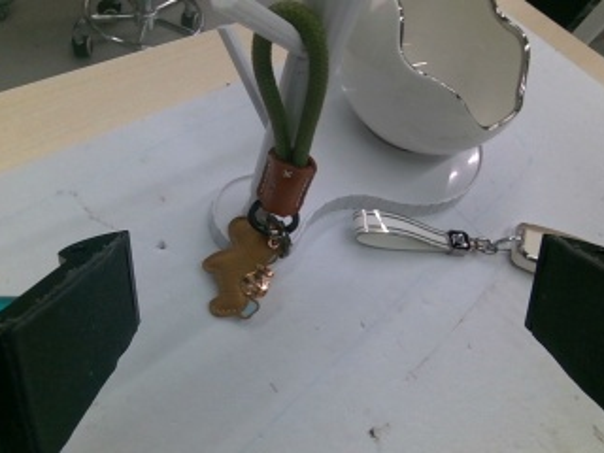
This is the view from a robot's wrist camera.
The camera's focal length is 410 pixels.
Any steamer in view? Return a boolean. False
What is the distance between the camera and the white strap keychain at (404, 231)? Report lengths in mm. Looks like 266 mm.
